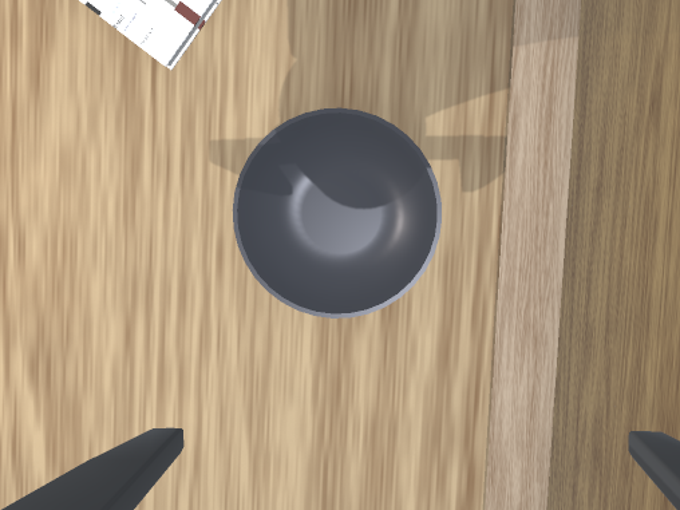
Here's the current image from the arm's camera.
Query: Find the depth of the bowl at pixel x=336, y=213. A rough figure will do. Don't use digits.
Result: sixteen inches
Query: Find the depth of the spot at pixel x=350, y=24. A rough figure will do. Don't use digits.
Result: sixteen inches
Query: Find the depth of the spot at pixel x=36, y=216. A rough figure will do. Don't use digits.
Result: eighteen inches
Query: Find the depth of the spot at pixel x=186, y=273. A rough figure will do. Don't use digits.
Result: seventeen inches
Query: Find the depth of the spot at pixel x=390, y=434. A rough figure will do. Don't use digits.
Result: seventeen inches
